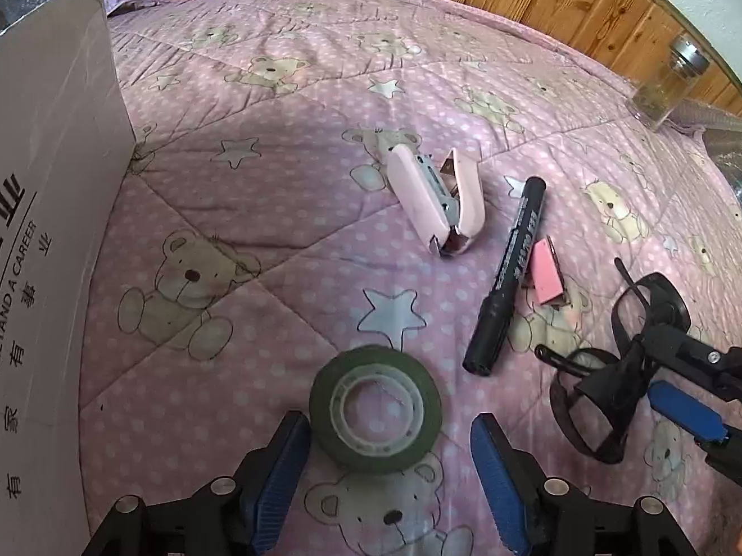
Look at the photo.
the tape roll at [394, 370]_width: 1.9 inches
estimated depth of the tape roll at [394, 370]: 5.1 inches
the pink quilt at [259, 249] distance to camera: 5.6 inches
